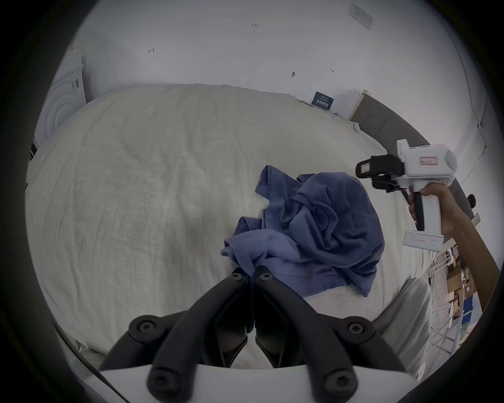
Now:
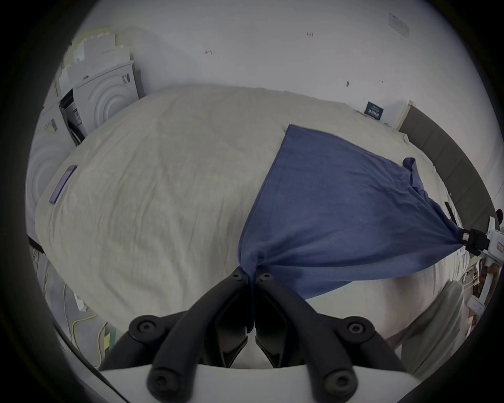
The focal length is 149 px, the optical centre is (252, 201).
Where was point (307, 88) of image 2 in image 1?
[248, 81]
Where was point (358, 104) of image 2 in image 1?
[304, 95]
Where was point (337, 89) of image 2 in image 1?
[281, 80]
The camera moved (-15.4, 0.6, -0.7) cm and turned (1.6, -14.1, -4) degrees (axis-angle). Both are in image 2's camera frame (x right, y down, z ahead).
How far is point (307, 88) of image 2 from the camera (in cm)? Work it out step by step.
In image 1: (248, 81)
Lens distortion: too large to triangulate
Estimated depth ≈ 78.8 cm
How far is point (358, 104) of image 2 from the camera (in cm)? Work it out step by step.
In image 1: (304, 95)
Lens distortion: too large to triangulate
Estimated depth ≈ 78.1 cm
